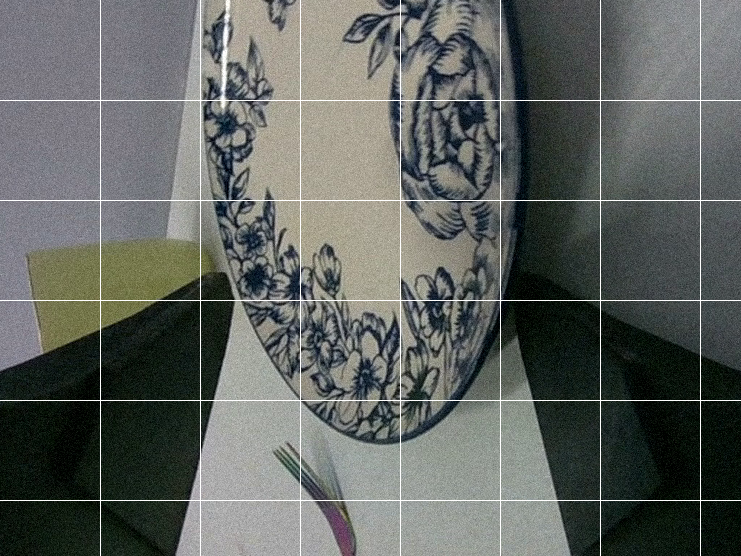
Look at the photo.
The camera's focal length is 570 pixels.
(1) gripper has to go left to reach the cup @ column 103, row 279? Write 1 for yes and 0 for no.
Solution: 1
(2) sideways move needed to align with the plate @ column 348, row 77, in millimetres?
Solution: 10 millimetres to the left
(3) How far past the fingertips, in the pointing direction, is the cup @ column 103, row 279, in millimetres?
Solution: About 114 millimetres
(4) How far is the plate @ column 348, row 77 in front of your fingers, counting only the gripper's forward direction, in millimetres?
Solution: About 98 millimetres
